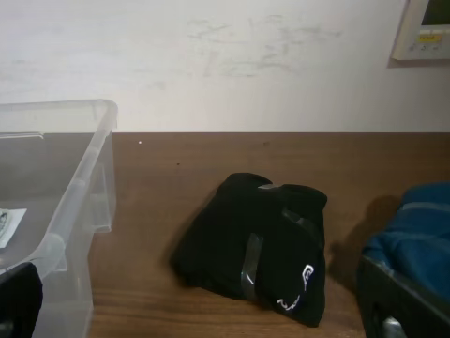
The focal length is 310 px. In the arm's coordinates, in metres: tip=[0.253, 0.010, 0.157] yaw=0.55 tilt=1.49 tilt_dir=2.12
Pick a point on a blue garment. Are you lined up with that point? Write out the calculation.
Blue garment: at (429, 245)
Spot straight below the gripper: below the image
Offset right in the image: about 0.211 m
Offset up in the image: about 0.134 m
Image right, in the arm's axes = (cos(yaw), sin(yaw)) = (cos(0.55), sin(0.55)) = (0.853, 0.523)
Image up, in the arm's axes = (-sin(yaw), cos(yaw)) = (-0.523, 0.853)
Move = offset right * image right + offset up * image up = 0.211 * (0.853, 0.523) + 0.134 * (-0.523, 0.853) = (0.110, 0.225) m
New position = tip + move = (0.253, 0.010) + (0.110, 0.225) = (0.363, 0.235) m
Length of the move = sqrt(0.110^2 + 0.225^2) = 0.250 m
Lined up (within 0.02 m)? 0.250 >= 0.02, so no
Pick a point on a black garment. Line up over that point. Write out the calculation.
Black garment: at (276, 212)
Spot straight below the gripper: below the image
Offset right in the image: about 0.089 m
Offset up in the image: about 0.183 m
Image right, in the arm's axes = (cos(yaw), sin(yaw)) = (cos(0.55), sin(0.55)) = (0.853, 0.523)
Image up, in the arm's axes = (-sin(yaw), cos(yaw)) = (-0.523, 0.853)
Move = offset right * image right + offset up * image up = 0.089 * (0.853, 0.523) + 0.183 * (-0.523, 0.853) = (-0.020, 0.203) m
New position = tip + move = (0.253, 0.010) + (-0.020, 0.203) = (0.233, 0.213) m
Length of the move = sqrt((-0.020)^2 + 0.203^2) = 0.204 m
Lined up to begin with (within 0.02 m)? 0.204 >= 0.02, so no
